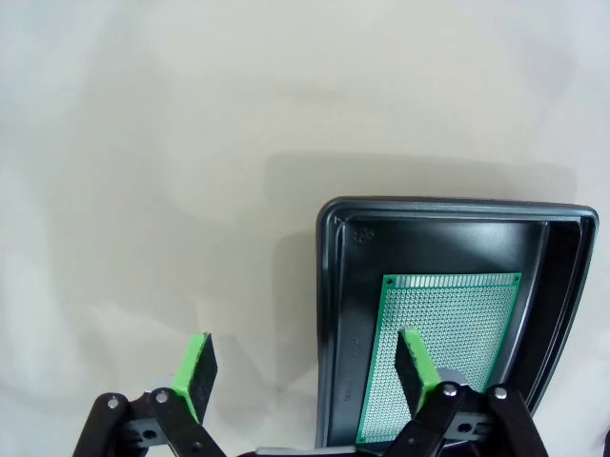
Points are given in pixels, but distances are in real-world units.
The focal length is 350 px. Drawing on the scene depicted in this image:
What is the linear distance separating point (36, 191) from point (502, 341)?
0.275 m

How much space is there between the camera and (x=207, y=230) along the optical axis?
0.150 meters

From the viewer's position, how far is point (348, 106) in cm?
13.6

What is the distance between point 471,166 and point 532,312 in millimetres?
95

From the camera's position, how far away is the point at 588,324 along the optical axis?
0.178 metres

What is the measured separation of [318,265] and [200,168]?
66 mm

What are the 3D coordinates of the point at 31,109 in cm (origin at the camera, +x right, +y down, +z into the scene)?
(-14.2, -6.3, 12.8)

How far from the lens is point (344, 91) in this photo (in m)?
0.134

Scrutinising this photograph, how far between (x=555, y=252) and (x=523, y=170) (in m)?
0.047

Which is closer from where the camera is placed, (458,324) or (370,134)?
(370,134)

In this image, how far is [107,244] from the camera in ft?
0.492

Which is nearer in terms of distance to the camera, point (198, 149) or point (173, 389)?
point (173, 389)

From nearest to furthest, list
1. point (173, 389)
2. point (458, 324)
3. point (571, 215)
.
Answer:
point (173, 389) < point (571, 215) < point (458, 324)

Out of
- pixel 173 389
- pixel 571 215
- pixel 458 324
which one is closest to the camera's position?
pixel 173 389

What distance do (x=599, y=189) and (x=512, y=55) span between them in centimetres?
9.8

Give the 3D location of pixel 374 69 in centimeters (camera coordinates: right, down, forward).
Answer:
(2.9, -6.9, 13.1)

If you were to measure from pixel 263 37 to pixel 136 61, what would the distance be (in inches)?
2.27

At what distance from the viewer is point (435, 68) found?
13.1 centimetres

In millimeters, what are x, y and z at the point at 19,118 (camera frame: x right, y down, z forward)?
(-152, -61, 128)

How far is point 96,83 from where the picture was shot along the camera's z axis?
0.417 ft

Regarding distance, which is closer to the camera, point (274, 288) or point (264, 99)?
point (264, 99)

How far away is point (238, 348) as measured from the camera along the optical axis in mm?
169

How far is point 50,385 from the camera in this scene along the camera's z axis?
17.9 cm
